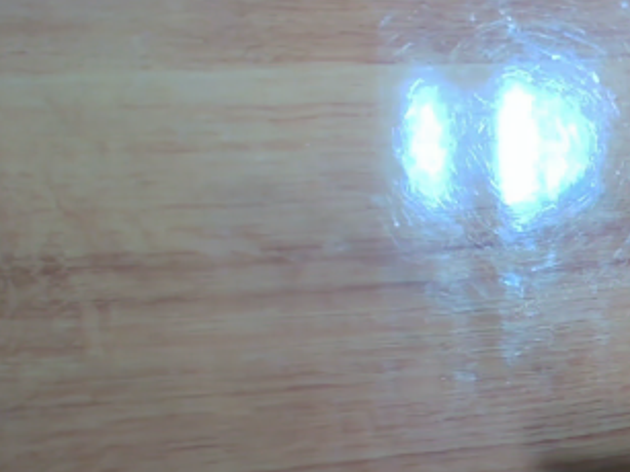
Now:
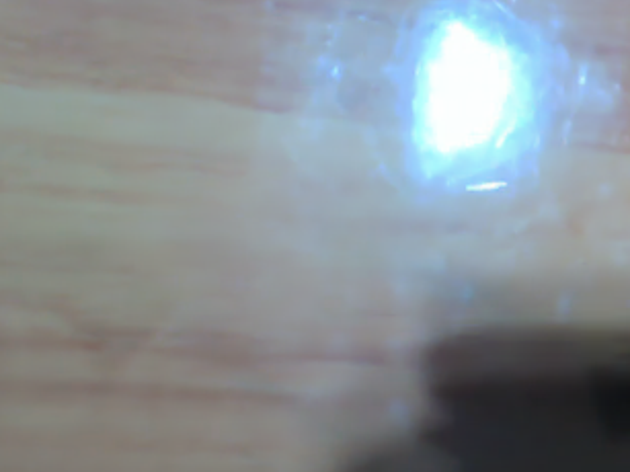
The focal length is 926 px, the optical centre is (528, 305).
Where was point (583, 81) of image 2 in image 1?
[625, 5]
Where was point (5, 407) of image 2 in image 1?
[215, 317]
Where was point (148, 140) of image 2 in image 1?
[300, 98]
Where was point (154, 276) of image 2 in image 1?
[316, 201]
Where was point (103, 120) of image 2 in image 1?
[265, 87]
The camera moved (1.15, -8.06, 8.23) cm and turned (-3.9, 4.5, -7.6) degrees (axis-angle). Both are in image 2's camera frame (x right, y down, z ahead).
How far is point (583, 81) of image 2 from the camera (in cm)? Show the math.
Same point in image 1: (625, 5)
Lens distortion: small
With the camera's turn undone = (625, 5) rotated by (3.9, -4.5, 7.6) degrees = (597, -53)
Disparity in y = -53 - 81 = -134 px
Pixels from centre = -53 - 305 = -358 px
Depth = (focal length · move down - pixels from centre · move ahead) / disparity = (926 · (-8.06) - (-358) · 8.23) / (-134) = (-7463.56 - (-2946.34)) / (-134) = -4517.22 / (-134) = 33.7 cm
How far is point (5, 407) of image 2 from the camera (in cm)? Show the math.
Same point in image 1: (215, 317)
Lens distortion: small
With the camera's turn undone = (215, 317) rotated by (3.9, -4.5, 7.6) degrees = (136, 206)
Disparity in y = 206 - 407 = -201 px
Pixels from centre = 206 - 305 = -99 px
Depth = (focal length · move down - pixels from centre · move ahead) / disparity = (926 · (-8.06) - (-99) · 8.23) / (-201) = (-7463.56 - (-814.77)) / (-201) = -6648.79 / (-201) = 33.1 cm
